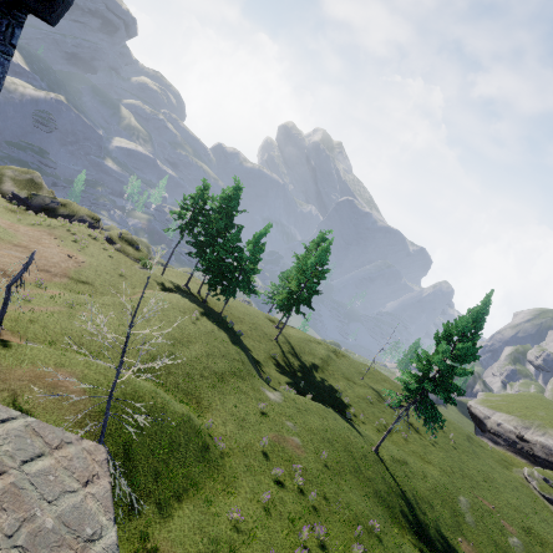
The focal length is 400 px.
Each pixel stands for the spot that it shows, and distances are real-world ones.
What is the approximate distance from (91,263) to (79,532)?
40.6 m

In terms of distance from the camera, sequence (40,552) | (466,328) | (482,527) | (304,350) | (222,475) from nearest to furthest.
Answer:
(40,552), (222,475), (466,328), (482,527), (304,350)

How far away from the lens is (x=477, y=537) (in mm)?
30495

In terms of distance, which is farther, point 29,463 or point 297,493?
point 297,493

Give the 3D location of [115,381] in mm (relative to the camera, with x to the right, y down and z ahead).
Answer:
(-3780, 2475, 9462)

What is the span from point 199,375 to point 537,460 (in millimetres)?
46263

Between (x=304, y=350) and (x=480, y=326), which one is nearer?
(x=480, y=326)

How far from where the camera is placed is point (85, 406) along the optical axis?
16651 mm

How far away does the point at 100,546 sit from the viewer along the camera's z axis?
235cm

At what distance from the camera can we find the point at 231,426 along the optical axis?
2395cm

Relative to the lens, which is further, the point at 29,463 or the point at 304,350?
the point at 304,350

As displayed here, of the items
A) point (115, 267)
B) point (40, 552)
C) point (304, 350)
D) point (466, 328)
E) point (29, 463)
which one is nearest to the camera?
point (40, 552)

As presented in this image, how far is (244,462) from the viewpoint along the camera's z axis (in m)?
21.6

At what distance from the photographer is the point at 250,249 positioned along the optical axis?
3889 cm

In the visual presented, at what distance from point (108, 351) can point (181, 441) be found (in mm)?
8010

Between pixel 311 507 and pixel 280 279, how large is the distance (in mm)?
44363

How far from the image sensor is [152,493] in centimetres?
1628

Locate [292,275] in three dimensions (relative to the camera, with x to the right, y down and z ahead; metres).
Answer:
(1.80, -0.05, 45.32)

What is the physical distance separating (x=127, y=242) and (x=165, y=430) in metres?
32.8

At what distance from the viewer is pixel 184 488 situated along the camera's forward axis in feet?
57.6

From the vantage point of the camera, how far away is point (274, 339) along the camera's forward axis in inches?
1810

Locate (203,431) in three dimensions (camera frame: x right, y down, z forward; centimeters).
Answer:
(-386, 826, 2136)

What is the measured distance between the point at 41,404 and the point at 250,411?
13.7 metres
